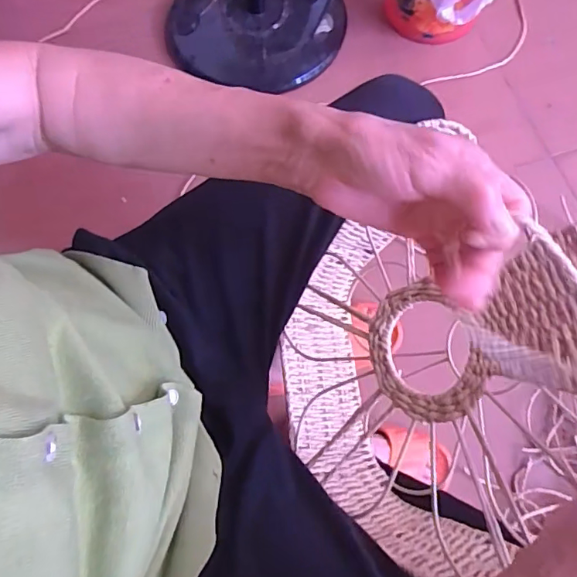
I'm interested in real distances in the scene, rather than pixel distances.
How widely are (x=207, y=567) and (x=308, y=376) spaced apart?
21.0cm

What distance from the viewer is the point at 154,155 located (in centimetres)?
32.0

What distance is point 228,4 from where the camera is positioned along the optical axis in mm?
952

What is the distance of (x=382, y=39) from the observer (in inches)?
39.47

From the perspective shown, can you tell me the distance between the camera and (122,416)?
31.5 cm

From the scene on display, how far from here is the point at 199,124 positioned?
0.983ft

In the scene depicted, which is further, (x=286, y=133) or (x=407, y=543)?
(x=407, y=543)

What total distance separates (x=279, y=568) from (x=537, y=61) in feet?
3.289

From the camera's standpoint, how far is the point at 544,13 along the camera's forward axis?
0.964 m

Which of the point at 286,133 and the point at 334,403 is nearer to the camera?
the point at 286,133

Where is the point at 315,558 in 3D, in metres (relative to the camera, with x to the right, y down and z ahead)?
(0.018, 0.190, 0.382)

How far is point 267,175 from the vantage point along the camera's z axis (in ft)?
0.998

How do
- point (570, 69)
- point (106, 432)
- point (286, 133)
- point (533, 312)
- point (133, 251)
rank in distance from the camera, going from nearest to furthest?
point (286, 133), point (106, 432), point (533, 312), point (133, 251), point (570, 69)

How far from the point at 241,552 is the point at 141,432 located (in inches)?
4.89

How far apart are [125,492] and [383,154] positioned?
0.827ft

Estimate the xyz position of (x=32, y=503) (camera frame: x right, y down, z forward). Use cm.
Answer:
(-11.7, 9.6, 23.5)

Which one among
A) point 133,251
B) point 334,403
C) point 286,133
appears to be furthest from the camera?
point 334,403

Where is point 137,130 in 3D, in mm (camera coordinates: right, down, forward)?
(-101, -106, 314)

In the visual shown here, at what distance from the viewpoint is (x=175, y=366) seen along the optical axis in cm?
39.3

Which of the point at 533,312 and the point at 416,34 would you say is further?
the point at 416,34

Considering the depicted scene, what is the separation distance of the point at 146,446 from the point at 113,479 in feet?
0.090

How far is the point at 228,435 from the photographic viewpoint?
42.5 centimetres

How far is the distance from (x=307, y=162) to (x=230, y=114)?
5.9cm
